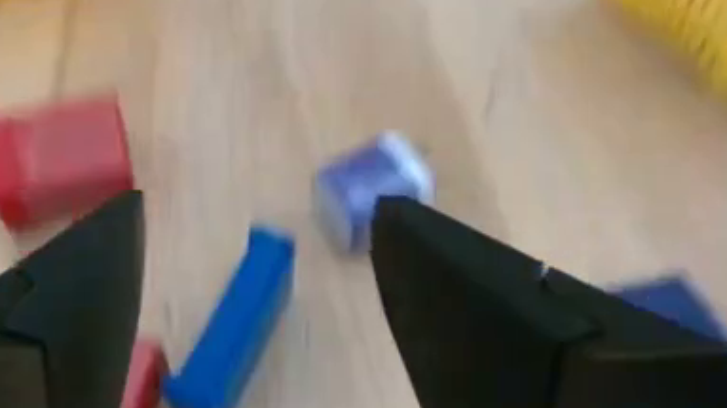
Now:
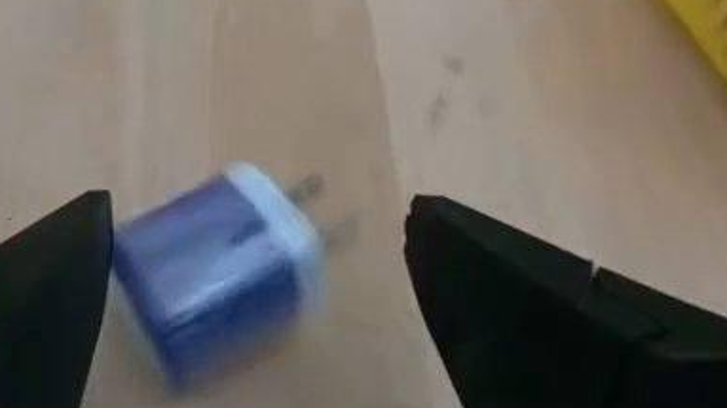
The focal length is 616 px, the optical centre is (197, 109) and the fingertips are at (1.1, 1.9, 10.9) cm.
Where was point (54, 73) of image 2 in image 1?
[259, 106]
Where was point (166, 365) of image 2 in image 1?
[352, 237]
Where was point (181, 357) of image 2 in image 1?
[361, 232]
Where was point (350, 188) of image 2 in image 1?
[447, 150]
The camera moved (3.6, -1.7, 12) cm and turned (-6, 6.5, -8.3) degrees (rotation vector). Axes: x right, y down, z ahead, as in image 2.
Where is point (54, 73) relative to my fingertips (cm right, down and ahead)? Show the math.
Match in image 1: (259, 106)
Lens distortion: small
Corrected for the turn = (259, 106) rotated by (6, -6.5, 8.3) degrees = (194, 46)
Disparity in x = 194 - 54 = 140 px
Pixels from centre = 194 - 197 = -3 px
Depth = (focal length · move right - pixels from centre · move ahead) / disparity = (616 · 3.6 - (-3) · 12) / 140 = (2217.6 - (-36)) / 140 = 2253.6 / 140 = 16.1 cm
Right of the camera = (x - centre x) · depth / focal length = (54 - 197) · 16.1 / 616 = -3.7 cm
Down from the camera = (y - centre y) · depth / focal length = (73 - 109) · 16.1 / 616 = -0.9 cm
From the fingertips = (right, down, depth) - fingertips = (-3.7, -0.9, 16.1) - (1.1, 1.9, 10.9) = (-4.8, -2.8, 5.2) cm
Between the fingers? no
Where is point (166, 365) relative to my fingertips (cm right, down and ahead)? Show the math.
Match in image 1: (352, 237)
Lens distortion: small
Corrected for the turn = (352, 237) rotated by (6, -6.5, 8.3) degrees = (263, 184)
Disparity in y = 184 - 365 = -181 px
Pixels from centre = 184 - 109 = 75 px
Depth = (focal length · move down - pixels from centre · move ahead) / disparity = (616 · (-1.7) - 75 · 12) / (-181) = (-1047.2 - 900) / (-181) = -1947.2 / (-181) = 10.8 cm
Right of the camera = (x - centre x) · depth / focal length = (166 - 197) · 10.8 / 616 = -0.5 cm
Down from the camera = (y - centre y) · depth / focal length = (365 - 109) · 10.8 / 616 = 4.5 cm
From the fingertips = (right, down, depth) - fingertips = (-0.5, 4.5, 10.8) - (1.1, 1.9, 10.9) = (-1.6, 2.6, -0.1) cm
Between the fingers? no
